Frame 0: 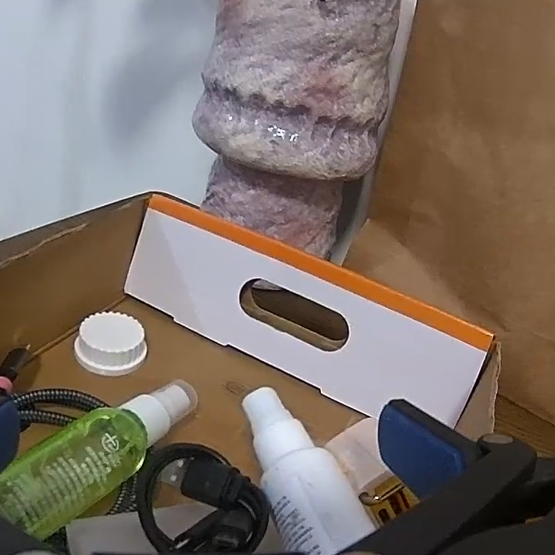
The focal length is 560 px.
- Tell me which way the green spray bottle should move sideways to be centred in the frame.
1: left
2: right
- 2: right
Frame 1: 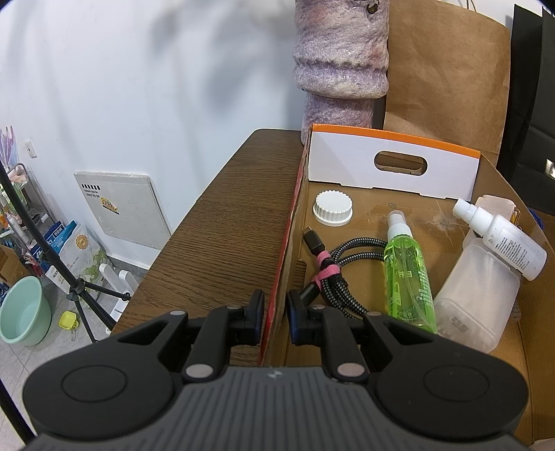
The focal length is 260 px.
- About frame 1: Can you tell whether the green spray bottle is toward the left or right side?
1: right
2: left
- 1: right
